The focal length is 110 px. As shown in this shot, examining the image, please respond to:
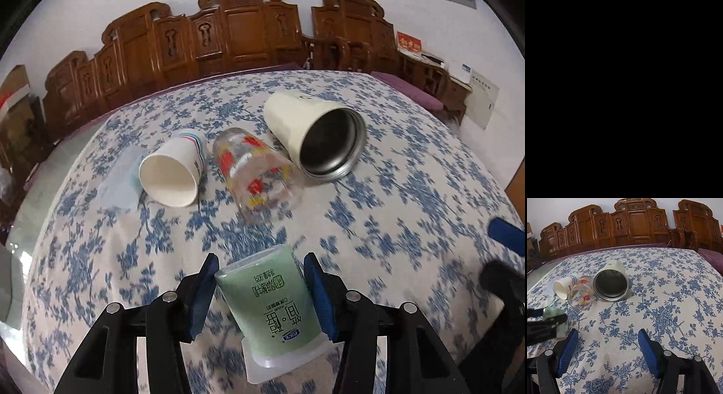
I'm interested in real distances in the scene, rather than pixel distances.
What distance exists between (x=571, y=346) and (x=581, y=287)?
207 millimetres

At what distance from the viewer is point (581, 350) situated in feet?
0.63

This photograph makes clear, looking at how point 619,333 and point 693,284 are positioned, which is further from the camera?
point 693,284

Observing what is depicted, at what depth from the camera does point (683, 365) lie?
68 mm

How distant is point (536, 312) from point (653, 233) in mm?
1365

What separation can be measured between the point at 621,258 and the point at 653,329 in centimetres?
45.8

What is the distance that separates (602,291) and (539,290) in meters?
0.38

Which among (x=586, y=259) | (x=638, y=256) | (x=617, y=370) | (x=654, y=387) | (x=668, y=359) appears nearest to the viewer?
(x=668, y=359)

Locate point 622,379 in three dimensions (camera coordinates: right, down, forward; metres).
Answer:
(0.001, 0.136, 0.145)

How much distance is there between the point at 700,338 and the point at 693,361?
6.20 inches

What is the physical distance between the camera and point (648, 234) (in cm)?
117.5

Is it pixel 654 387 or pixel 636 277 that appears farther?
pixel 636 277

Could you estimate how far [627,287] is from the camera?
0.940ft

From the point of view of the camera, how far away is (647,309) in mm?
269

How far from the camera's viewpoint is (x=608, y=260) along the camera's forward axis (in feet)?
1.88

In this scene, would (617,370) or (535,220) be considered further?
(535,220)

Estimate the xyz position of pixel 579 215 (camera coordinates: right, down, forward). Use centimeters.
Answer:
(-58.5, -117.2, 118.1)

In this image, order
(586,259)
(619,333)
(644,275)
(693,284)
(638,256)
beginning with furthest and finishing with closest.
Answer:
1. (586,259)
2. (638,256)
3. (644,275)
4. (693,284)
5. (619,333)

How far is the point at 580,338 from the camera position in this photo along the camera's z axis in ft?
0.71

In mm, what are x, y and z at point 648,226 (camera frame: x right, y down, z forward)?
(315, -828, 1132)

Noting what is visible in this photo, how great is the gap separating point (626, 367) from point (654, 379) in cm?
5.4

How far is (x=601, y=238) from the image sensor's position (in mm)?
1311

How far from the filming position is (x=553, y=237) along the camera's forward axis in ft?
4.61
